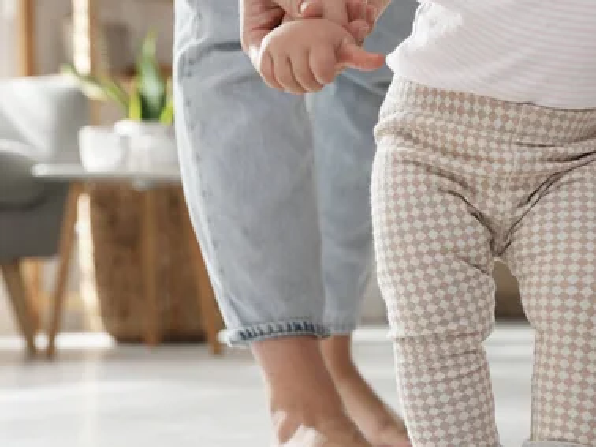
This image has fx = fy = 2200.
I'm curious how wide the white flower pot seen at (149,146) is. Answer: about 0.5 ft
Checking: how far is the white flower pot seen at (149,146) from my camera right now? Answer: about 14.1 ft
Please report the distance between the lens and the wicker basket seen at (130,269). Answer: about 15.4 ft
